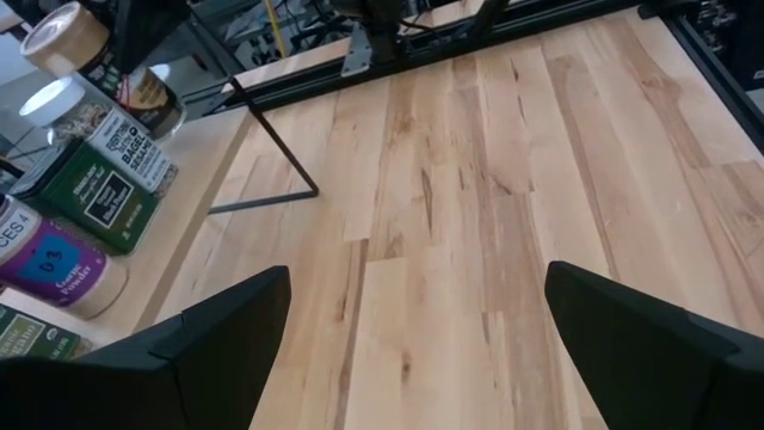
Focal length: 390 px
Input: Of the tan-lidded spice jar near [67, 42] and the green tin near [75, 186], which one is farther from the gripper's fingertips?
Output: The tan-lidded spice jar.
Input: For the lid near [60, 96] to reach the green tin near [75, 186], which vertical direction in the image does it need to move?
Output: Down.
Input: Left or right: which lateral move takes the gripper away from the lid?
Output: Right.
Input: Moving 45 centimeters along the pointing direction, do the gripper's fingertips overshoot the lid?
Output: Yep.
